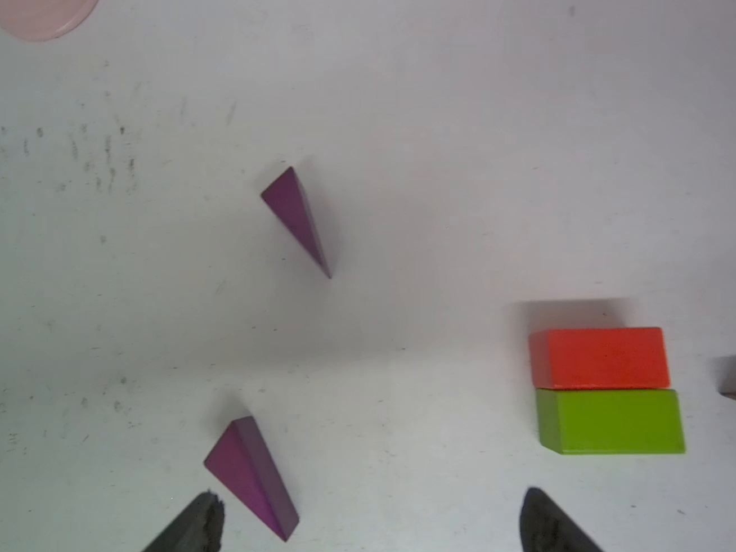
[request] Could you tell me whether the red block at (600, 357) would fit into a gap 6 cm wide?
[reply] yep
